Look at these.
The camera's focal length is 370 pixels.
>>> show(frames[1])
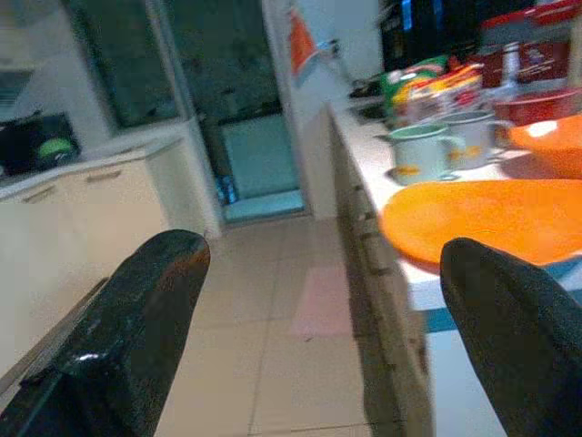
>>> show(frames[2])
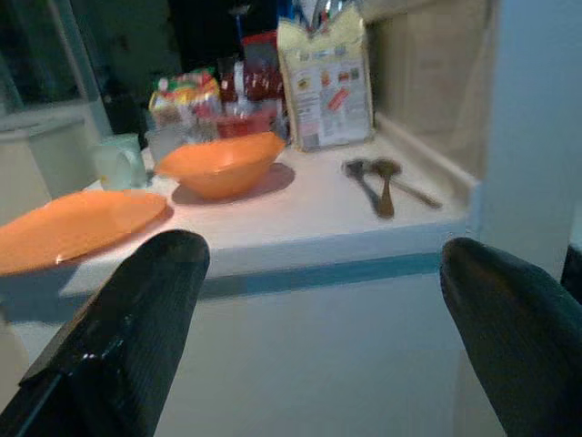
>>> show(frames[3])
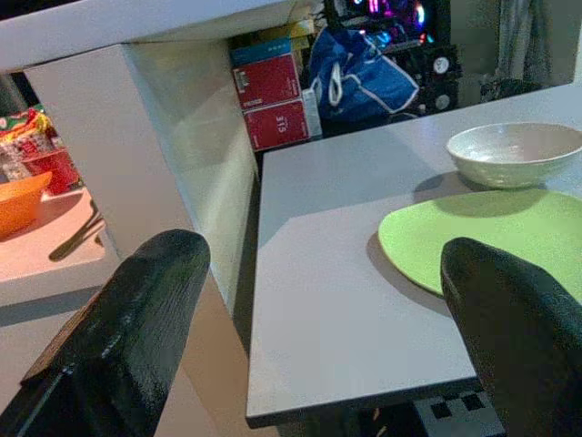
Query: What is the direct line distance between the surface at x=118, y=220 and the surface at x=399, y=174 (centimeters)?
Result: The 3D distance between the surface at x=118, y=220 and the surface at x=399, y=174 comes to 43.2 cm.
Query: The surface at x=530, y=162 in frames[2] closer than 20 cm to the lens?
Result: No
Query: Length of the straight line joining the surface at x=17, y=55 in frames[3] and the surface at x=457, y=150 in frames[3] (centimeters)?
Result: The distance separating the surface at x=17, y=55 in frames[3] and the surface at x=457, y=150 in frames[3] is roughly 51.9 cm.
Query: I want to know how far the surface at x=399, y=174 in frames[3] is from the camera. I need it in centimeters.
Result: The surface at x=399, y=174 in frames[3] appears at a camera distance of 61.8 cm.
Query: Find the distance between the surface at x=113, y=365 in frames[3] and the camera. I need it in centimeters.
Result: The surface at x=113, y=365 in frames[3] has a depth from the camera of 5.8 cm.
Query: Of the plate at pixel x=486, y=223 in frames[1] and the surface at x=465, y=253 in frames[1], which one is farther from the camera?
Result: Checking the surface at x=465, y=253 in frames[1] against the plate at pixel x=486, y=223 in frames[1], the farther from the camera turns out to be the plate at pixel x=486, y=223 in frames[1].
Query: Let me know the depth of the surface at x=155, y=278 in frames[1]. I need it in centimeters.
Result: The surface at x=155, y=278 in frames[1] has a depth from the camera of 7.1 cm.
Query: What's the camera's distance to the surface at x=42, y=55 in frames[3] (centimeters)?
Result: The distance between the lens and the surface at x=42, y=55 in frames[3] is 31.2 cm.
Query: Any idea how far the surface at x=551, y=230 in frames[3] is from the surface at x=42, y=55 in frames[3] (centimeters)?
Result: The actual distance between the surface at x=551, y=230 in frames[3] and the surface at x=42, y=55 in frames[3] is close to 51.4 cm.
